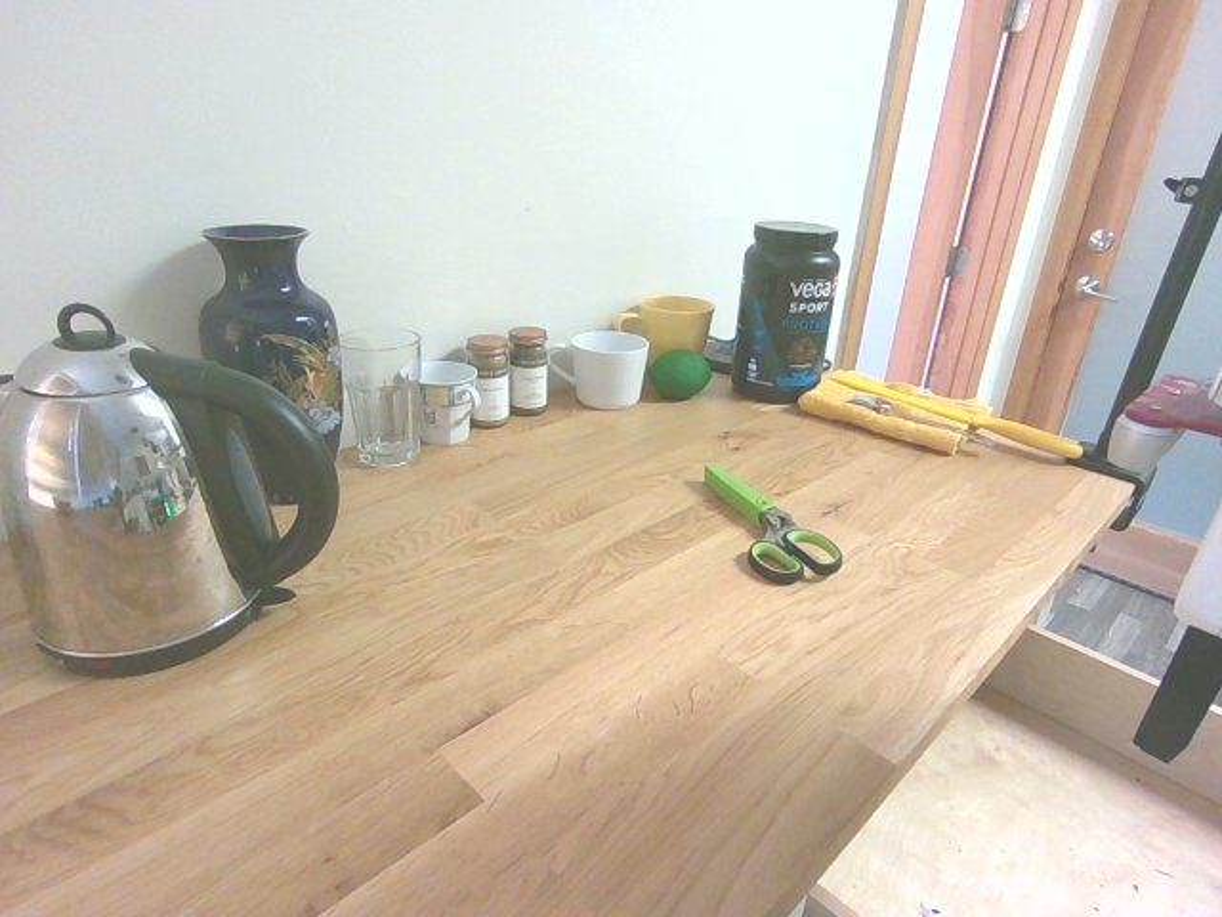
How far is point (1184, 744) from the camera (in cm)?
37.4
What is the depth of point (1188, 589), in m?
0.314
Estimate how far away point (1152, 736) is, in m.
0.384
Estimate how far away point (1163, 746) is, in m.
0.382
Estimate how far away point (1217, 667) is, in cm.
34.8
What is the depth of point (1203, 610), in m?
0.312
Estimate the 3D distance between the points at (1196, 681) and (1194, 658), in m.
0.013
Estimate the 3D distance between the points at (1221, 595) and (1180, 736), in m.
0.114
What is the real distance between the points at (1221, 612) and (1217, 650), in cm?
5.5
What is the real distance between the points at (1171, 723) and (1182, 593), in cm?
10.2
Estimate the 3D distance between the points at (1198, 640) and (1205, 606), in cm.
5.4
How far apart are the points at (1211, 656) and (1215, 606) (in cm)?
6.0
